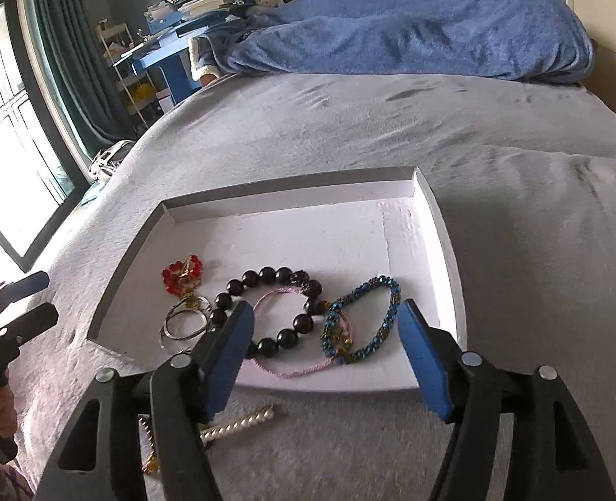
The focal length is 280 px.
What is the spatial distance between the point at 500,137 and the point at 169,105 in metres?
2.031

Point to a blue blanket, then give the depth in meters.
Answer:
[417, 32], 0.580 meters

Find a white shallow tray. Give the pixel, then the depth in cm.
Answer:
(444, 258), 17.2 cm

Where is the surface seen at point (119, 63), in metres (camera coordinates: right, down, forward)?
(-1.169, -1.099, 1.095)

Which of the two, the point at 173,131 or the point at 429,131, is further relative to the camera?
the point at 173,131

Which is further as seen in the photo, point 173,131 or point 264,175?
point 173,131

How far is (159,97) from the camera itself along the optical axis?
1634 mm

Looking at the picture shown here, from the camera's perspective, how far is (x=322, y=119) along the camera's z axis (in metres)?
0.440

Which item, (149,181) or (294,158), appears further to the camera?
(149,181)

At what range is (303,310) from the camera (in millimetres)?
205

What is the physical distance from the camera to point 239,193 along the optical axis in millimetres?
282

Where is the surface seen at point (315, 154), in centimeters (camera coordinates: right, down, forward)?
(1.0, -13.1, 36.5)

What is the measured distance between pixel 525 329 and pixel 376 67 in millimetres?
801

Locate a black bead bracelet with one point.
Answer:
[277, 307]

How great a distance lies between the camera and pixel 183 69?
1.529m

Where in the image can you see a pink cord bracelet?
[291, 368]

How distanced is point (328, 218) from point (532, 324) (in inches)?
7.96

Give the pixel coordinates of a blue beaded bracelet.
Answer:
(363,321)

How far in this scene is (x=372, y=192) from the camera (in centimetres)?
25.8

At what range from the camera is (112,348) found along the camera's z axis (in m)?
0.202

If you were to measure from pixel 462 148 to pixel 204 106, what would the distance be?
66.2 centimetres

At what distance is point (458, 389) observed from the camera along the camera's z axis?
0.064 m

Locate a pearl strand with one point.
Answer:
(237,425)
